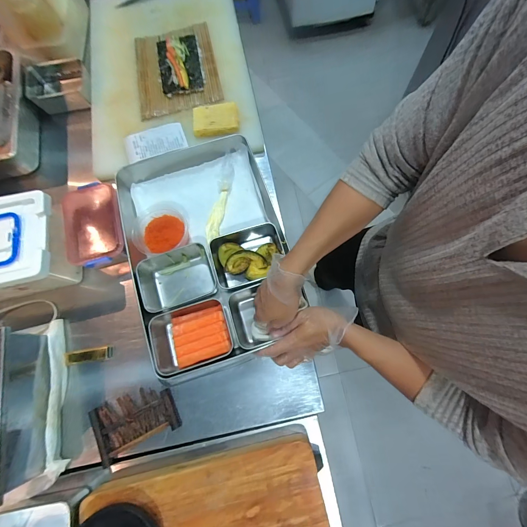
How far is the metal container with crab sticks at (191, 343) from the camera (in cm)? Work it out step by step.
Edge pixels: (151, 350), (229, 326)
Actual size ≈ 15.0 cm
Size in the image = √((229 - 151)² + (350 - 326)²) = 82 px
Focal length ≈ 280 px
Distance from the camera = focal length · actual size / size in the image = 280 · 15.0 / 82 = 51.2 cm
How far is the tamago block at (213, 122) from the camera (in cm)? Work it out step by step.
Edge pixels: (192, 120), (240, 120)
Actual size ≈ 11.0 cm
Size in the image = 240 - 192 = 48 px
Distance from the camera = focal length · actual size / size in the image = 280 · 11.0 / 48 = 64.2 cm
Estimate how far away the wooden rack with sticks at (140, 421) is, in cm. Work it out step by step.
Edge pixels: (95, 439), (173, 396)
Actual size ≈ 15.9 cm
Size in the image = √((173 - 95)² + (439 - 396)²) = 89 px
Distance from the camera = focal length · actual size / size in the image = 280 · 15.9 / 89 = 50.0 cm
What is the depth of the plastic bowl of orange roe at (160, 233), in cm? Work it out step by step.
Edge pixels: (132, 231), (188, 230)
Actual size ≈ 11.6 cm
Size in the image = √((188 - 132)² + (231 - 230)²) = 56 px
Distance from the camera = focal length · actual size / size in the image = 280 · 11.6 / 56 = 58.0 cm
